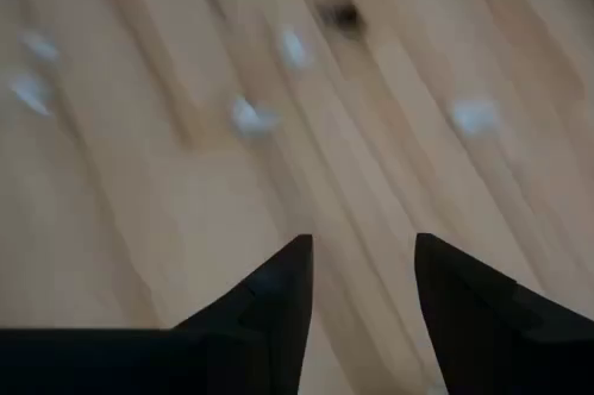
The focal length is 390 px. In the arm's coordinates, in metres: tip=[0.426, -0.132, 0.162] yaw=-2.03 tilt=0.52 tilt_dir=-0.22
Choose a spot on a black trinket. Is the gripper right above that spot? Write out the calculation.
Black trinket: pixel (339, 14)
Where the gripper would land: (371, 242)
Gap right in the picture ≈ -0.022 m
Gap up in the picture ≈ 0.170 m
Picture right, in the arm's axes = (cos(yaw), sin(yaw)) = (cos(-2.03), sin(-2.03)) = (-0.443, -0.896)
Picture up, in the arm's axes = (-sin(yaw), cos(yaw)) = (0.896, -0.443)
Move = gap right × picture right + gap up × picture up = -0.022 × (-0.443, -0.896) + 0.170 × (0.896, -0.443) = (0.162, -0.056) m
New position = tip + move = (0.426, -0.132) + (0.162, -0.056) = (0.588, -0.188) m
Distance to move = √(0.162² + (-0.056)²) = 0.171 m
Lined up (within 0.02 m)? 0.171 ≥ 0.02, so no
